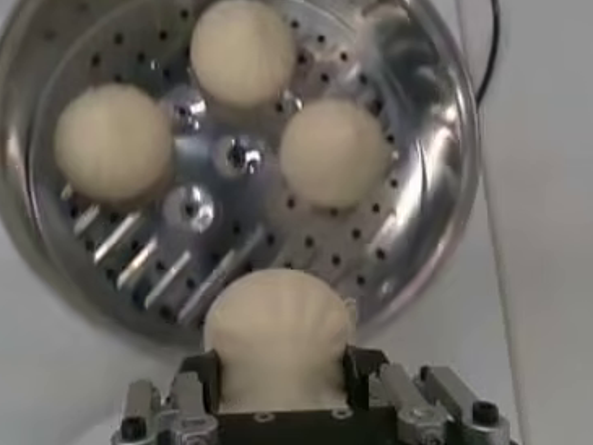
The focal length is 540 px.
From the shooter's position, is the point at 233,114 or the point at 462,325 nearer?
the point at 233,114

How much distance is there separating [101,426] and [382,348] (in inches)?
10.67

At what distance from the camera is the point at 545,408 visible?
0.550 meters

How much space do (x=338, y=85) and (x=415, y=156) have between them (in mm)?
83

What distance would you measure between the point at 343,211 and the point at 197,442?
266mm

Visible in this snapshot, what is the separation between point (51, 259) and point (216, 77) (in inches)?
6.34

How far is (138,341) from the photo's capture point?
0.288m

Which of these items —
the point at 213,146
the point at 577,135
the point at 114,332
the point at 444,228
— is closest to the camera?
the point at 114,332

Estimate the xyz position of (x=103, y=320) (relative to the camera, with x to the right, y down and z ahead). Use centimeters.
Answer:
(-10.4, 5.3, 27.8)

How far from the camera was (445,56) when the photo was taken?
36.7cm

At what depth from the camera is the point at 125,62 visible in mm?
389

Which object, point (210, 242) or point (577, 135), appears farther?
point (577, 135)

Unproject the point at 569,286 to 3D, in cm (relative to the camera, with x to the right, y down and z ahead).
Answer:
(29.2, 6.9, 59.4)

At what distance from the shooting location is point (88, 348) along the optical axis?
18.48 inches

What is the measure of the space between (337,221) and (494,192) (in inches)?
11.35

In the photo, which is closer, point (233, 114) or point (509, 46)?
point (233, 114)

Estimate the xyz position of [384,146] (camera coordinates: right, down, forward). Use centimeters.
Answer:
(6.0, -5.2, 37.8)

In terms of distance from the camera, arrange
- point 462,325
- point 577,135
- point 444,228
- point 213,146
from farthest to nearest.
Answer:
point 577,135, point 462,325, point 213,146, point 444,228

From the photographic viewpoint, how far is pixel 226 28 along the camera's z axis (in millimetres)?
357

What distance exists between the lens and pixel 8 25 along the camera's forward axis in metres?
0.303

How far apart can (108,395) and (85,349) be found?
0.046m

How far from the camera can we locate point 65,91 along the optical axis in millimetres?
371

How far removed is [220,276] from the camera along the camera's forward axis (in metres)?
0.361
